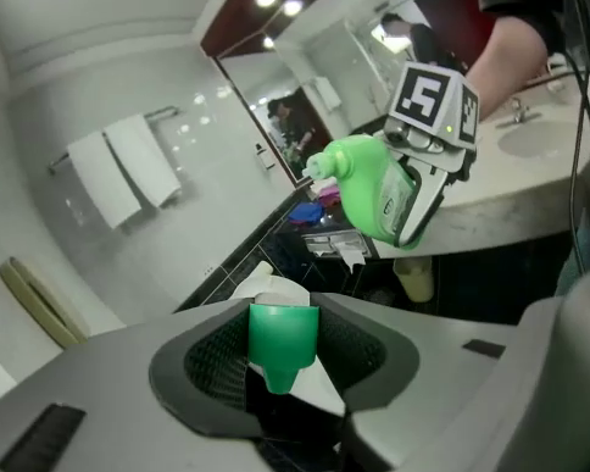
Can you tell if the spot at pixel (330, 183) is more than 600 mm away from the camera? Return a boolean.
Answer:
true
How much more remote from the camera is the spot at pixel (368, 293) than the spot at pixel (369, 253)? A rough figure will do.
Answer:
577 mm
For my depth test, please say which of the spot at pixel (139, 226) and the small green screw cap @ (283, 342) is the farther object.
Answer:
the spot at pixel (139, 226)
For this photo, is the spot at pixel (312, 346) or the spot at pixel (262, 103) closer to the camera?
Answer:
the spot at pixel (312, 346)
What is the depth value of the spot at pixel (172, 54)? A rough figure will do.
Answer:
604 mm
